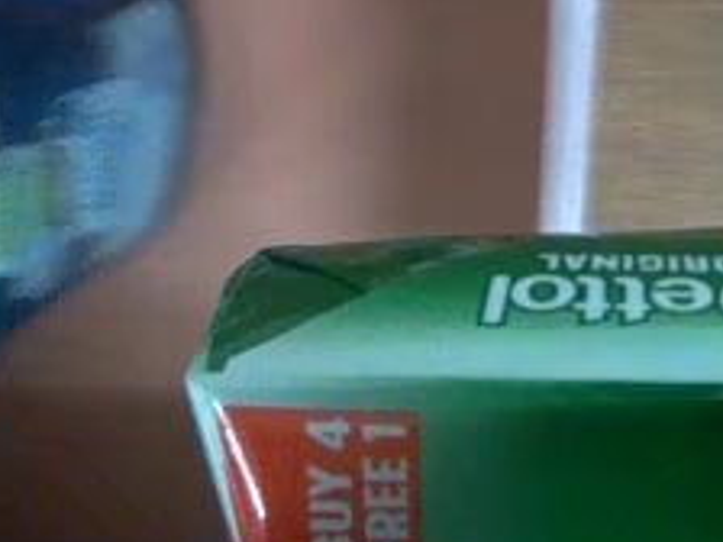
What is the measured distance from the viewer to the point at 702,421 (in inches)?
2.42

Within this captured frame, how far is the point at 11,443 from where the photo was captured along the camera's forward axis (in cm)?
32.1

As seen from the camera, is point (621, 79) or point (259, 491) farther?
point (621, 79)

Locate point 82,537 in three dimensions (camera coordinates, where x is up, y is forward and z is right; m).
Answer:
(-0.075, 0.327, -0.077)

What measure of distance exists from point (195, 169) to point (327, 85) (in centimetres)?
4.2

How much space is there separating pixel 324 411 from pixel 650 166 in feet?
0.663

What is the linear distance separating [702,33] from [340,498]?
0.201m

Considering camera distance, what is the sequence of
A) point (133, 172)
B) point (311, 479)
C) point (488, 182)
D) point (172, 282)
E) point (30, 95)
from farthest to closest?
point (172, 282), point (488, 182), point (133, 172), point (30, 95), point (311, 479)

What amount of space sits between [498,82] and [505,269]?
18.4 cm

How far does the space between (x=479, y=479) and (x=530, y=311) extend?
0.44 inches

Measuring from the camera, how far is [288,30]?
0.261 m

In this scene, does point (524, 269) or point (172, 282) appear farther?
point (172, 282)

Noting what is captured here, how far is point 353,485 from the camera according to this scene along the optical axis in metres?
0.067

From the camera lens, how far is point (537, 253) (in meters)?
0.077

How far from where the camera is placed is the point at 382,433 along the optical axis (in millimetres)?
65

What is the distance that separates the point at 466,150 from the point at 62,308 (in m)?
0.119

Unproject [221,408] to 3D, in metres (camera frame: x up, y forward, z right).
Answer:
(-0.008, 0.067, -0.008)

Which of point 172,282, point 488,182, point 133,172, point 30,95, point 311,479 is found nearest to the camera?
point 311,479

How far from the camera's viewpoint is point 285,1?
0.258 meters

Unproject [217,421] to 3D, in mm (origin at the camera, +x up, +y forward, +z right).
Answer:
(-9, 67, -8)

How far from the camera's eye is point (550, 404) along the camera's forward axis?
0.206 ft

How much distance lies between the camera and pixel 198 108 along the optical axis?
26.9 centimetres
